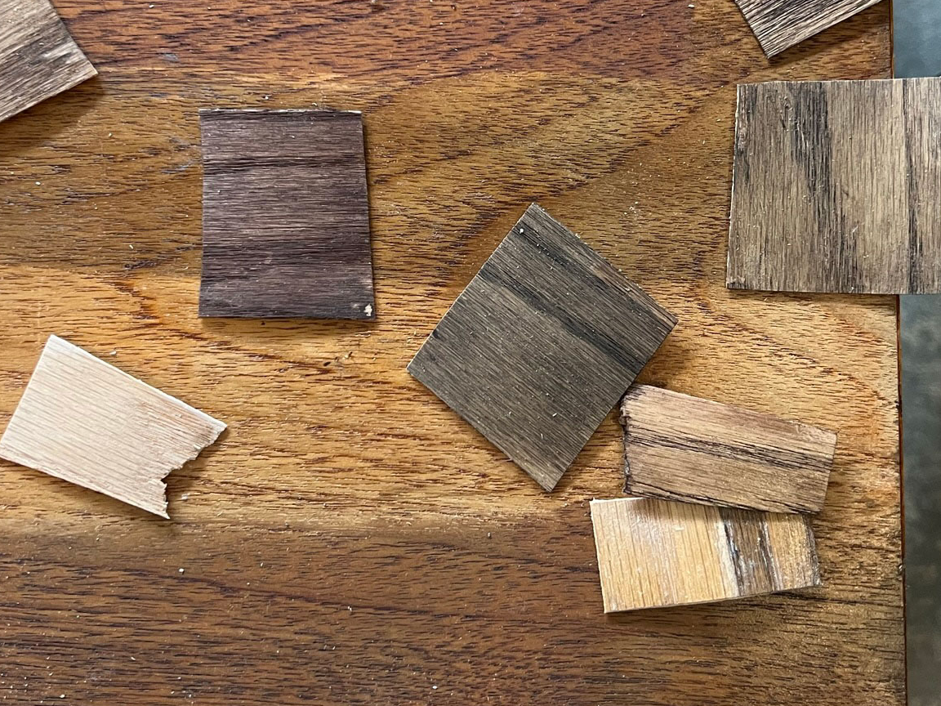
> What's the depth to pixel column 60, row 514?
Around 50 cm.
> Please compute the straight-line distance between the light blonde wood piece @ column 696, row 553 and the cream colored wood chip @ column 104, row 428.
Around 21 cm.
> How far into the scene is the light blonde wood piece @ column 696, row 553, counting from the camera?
Around 49 cm.
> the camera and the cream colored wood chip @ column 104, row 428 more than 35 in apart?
Nope.
